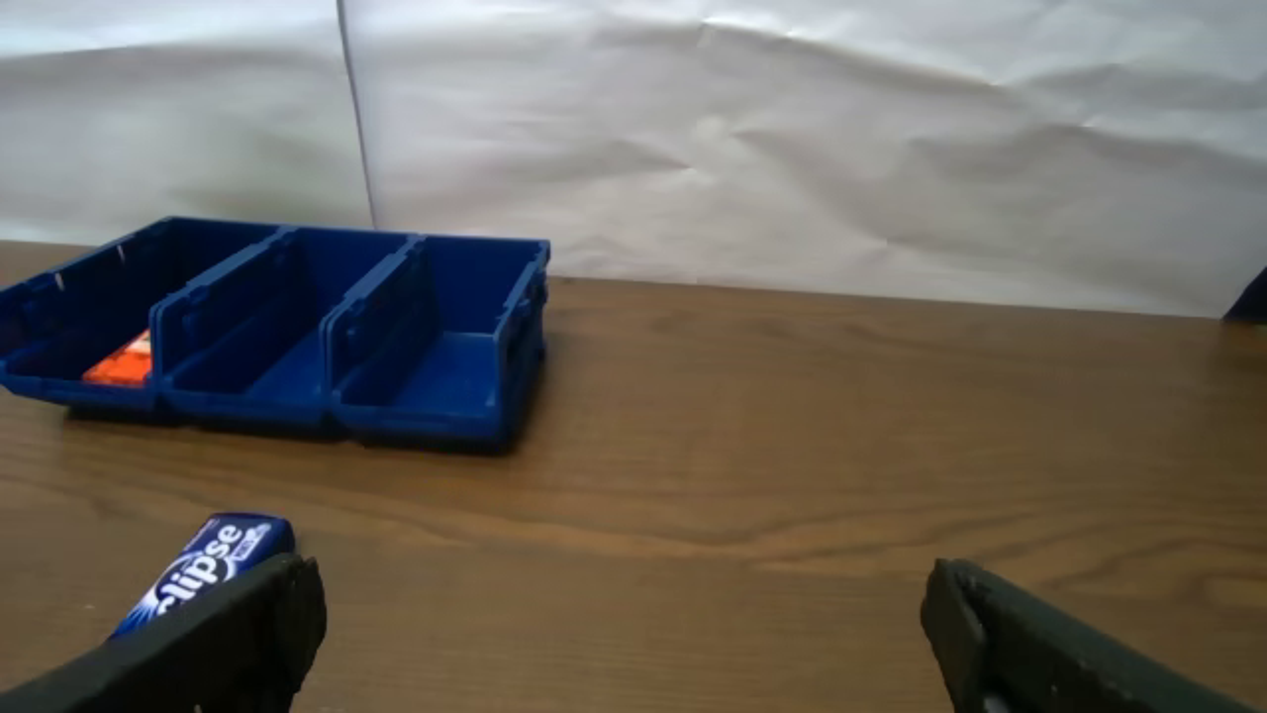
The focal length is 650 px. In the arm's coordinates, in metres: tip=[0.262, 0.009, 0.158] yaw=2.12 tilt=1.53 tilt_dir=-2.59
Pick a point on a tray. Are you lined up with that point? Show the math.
Tray: pixel (458, 377)
Spot straight below the gripper: below the picture
Offset right in the picture ≈ -0.121 m
Offset up in the picture ≈ 0.313 m
Picture right, in the arm's axes = (cos(yaw), sin(yaw)) = (cos(2.12), sin(2.12)) = (-0.522, 0.853)
Picture up, in the arm's axes = (-sin(yaw), cos(yaw)) = (-0.853, -0.522)
Move = offset right × picture right + offset up × picture up = -0.121 × (-0.522, 0.853) + 0.313 × (-0.853, -0.522) = (-0.204, -0.267) m
New position = tip + move = (0.262, 0.009) + (-0.204, -0.267) = (0.058, -0.258) m
Distance to move = √((-0.204)² + (-0.267)²) = 0.336 m
Lined up (within 0.02 m)? 0.336 ≥ 0.02, so no
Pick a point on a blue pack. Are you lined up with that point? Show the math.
Blue pack: pixel (200, 565)
Spot straight below the gripper: below the picture
Offset right in the picture ≈ -0.182 m
Offset up in the picture ≈ 0.120 m
Picture right, in the arm's axes = (cos(yaw), sin(yaw)) = (cos(2.12), sin(2.12)) = (-0.522, 0.853)
Picture up, in the arm's axes = (-sin(yaw), cos(yaw)) = (-0.853, -0.522)
Move = offset right × picture right + offset up × picture up = -0.182 × (-0.522, 0.853) + 0.120 × (-0.853, -0.522) = (-0.007, -0.218) m
New position = tip + move = (0.262, 0.009) + (-0.007, -0.218) = (0.255, -0.209) m
Distance to move = √((-0.007)² + (-0.218)²) = 0.218 m
Lined up (within 0.02 m)? 0.218 ≥ 0.02, so no
